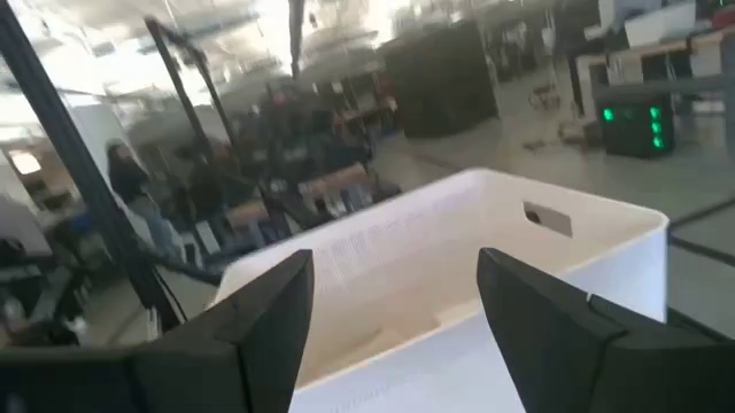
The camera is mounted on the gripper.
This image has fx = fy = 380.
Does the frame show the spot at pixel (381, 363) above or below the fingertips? below
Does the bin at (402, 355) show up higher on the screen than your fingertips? no
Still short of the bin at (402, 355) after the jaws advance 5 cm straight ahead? yes
